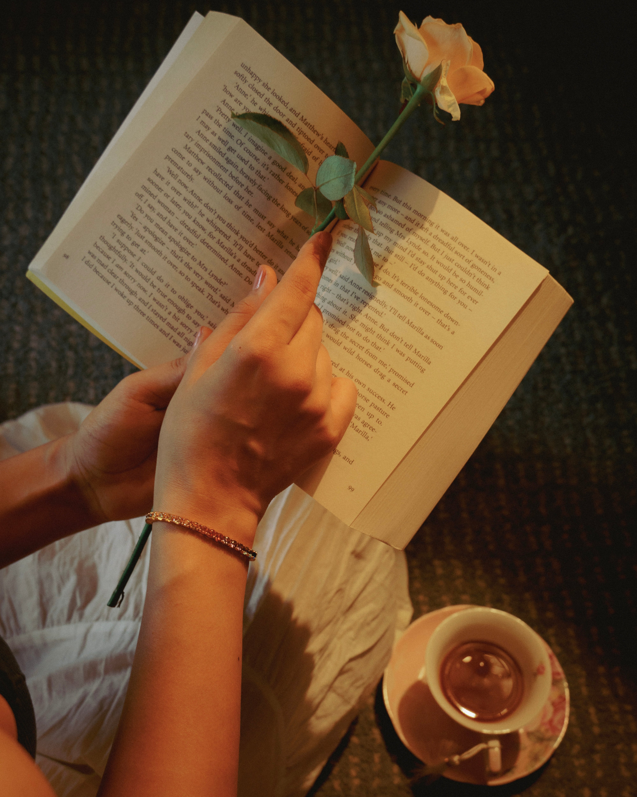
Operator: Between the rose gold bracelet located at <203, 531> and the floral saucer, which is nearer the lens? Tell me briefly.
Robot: Should be the rose gold bracelet.
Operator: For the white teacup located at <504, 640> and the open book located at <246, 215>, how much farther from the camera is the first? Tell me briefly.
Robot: Around 11.4 cm deeper.
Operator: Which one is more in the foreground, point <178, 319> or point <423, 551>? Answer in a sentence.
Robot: Point <178, 319> sits closer.
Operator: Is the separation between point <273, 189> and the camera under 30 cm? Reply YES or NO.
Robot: NO.
